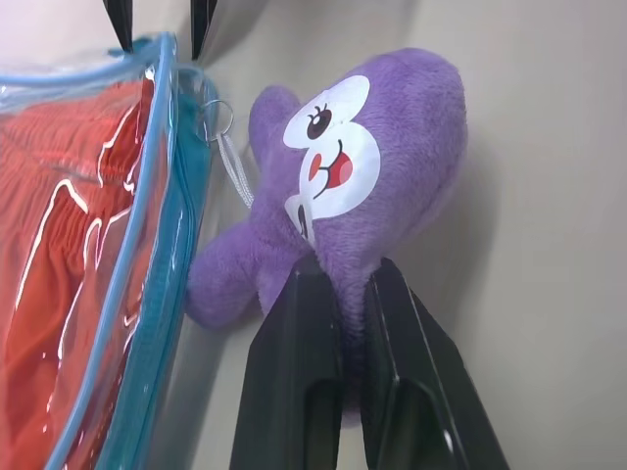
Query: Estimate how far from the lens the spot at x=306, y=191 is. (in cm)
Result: Approximately 9.2 cm.
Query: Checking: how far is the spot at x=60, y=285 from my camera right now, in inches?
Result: 5.8 in, roughly.
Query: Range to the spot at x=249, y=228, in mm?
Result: The spot at x=249, y=228 sits about 121 mm away.
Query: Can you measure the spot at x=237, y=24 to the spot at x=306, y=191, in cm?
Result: Just about 18.4 cm.
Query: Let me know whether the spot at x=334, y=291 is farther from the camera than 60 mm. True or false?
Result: true
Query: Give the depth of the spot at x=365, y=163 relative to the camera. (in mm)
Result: 83 mm or so.
